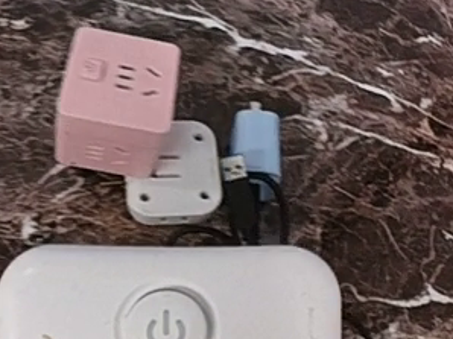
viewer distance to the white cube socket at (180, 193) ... 30.9 cm
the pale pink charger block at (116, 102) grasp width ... 6.0 cm
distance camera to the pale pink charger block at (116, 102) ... 26.6 cm
